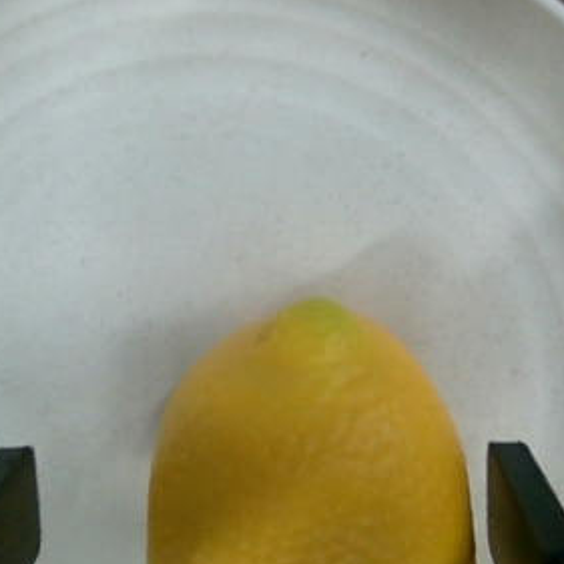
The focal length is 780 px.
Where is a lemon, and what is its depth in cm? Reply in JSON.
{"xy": [314, 492], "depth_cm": 12.5}
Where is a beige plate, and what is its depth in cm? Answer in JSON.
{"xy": [171, 111], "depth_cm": 16.0}
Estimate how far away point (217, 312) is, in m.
0.169
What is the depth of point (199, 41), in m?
0.156
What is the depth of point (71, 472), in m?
0.175
